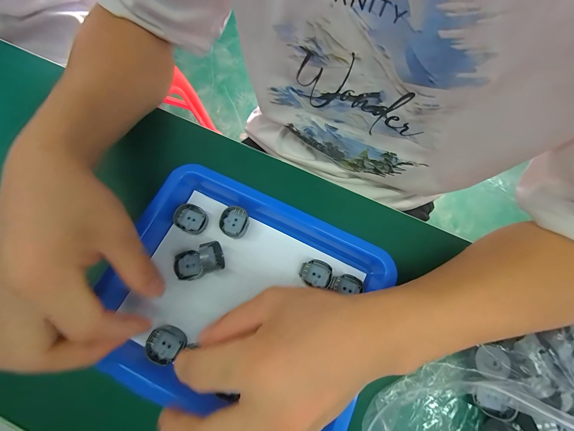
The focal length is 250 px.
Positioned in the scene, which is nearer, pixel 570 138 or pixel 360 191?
pixel 570 138

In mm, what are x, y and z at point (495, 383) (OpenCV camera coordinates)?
(160, 128, 191)

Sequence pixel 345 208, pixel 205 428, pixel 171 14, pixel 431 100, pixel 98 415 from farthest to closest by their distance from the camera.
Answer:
1. pixel 98 415
2. pixel 345 208
3. pixel 171 14
4. pixel 431 100
5. pixel 205 428

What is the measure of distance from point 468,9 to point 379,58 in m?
0.069

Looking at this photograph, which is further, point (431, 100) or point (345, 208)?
point (345, 208)

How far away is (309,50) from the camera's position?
0.228 m

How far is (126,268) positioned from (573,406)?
319mm

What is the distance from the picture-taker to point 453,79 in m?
0.192

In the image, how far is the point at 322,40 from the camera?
215 millimetres

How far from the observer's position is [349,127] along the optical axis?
0.295 metres

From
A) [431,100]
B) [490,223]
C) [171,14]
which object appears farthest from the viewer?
[490,223]

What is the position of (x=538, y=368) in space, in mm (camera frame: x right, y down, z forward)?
(188, 114, 188)

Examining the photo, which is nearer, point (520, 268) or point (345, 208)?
point (520, 268)

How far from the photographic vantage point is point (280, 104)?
315mm

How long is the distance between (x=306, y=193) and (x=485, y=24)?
0.745 ft

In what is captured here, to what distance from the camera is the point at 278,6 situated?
21.5 cm

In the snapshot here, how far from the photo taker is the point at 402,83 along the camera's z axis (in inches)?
8.65

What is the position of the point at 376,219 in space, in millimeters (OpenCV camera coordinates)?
(112, 6, 312)

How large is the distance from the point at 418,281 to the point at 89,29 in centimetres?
36.2

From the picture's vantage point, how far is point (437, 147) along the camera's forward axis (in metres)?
0.254

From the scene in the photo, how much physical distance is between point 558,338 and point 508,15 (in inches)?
9.04

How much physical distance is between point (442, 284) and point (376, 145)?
0.578 feet

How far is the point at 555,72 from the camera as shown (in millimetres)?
159
